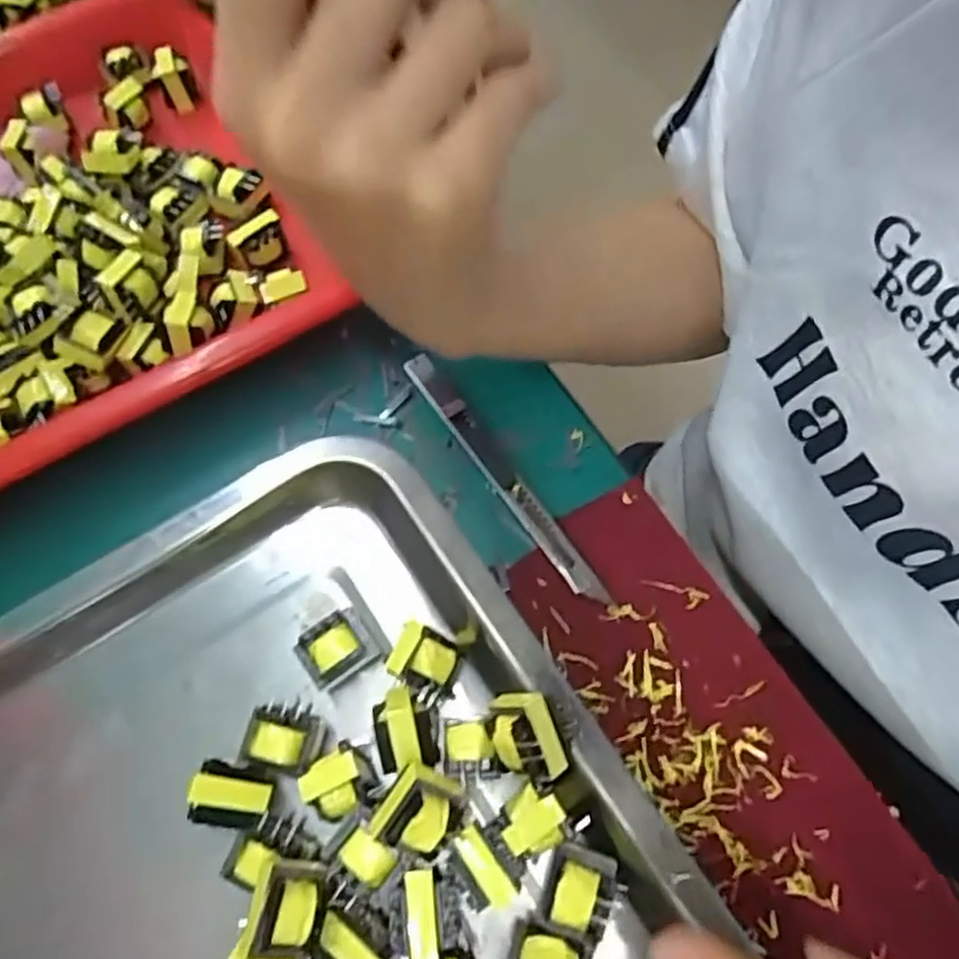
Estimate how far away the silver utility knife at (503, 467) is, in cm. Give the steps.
Edge pixels: (414, 357), (602, 603)
Physical span across the view ≈ 12.6 cm
Span in pixels = √((602 - 414)² + (603 - 357)²) = 310 px
Focal length ≈ 700 px
Depth = focal length × physical span / span in pixels = 700 × 12.6 / 310 = 28.5 cm
